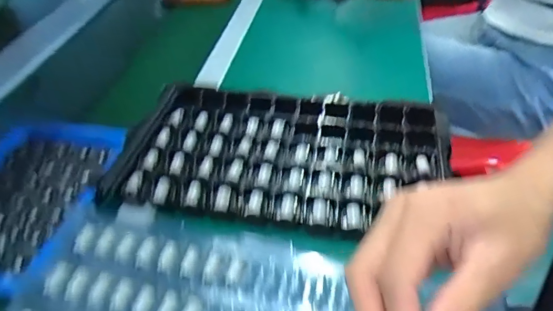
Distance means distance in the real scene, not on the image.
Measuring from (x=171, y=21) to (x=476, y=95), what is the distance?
2.096 ft

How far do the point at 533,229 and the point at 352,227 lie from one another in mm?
189

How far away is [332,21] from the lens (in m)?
0.824

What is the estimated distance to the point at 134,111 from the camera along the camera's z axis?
3.361 feet

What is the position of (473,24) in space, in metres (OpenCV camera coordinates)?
(0.431, -0.287, 0.899)

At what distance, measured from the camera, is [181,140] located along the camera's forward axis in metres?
0.500

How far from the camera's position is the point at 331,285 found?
332 mm

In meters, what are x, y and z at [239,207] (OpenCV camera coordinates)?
(-0.037, 0.052, 0.410)

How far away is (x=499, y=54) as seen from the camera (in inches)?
29.14

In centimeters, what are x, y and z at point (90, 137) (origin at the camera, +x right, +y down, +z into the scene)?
(-23.3, -2.3, 51.3)

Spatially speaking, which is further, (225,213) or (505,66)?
(505,66)

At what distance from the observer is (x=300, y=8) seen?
0.779 metres

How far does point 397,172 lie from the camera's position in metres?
0.429

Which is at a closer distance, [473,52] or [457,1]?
[473,52]

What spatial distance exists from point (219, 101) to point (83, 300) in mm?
303

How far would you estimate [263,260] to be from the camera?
346 millimetres

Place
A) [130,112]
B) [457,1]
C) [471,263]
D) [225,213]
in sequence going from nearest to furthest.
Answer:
[471,263] → [225,213] → [130,112] → [457,1]

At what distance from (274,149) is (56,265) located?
0.239 m

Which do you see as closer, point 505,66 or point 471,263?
point 471,263

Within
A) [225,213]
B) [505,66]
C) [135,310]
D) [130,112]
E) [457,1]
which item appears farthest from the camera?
[457,1]

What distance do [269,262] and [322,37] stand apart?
62.8 centimetres

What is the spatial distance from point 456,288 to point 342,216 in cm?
19.7

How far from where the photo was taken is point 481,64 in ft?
2.430
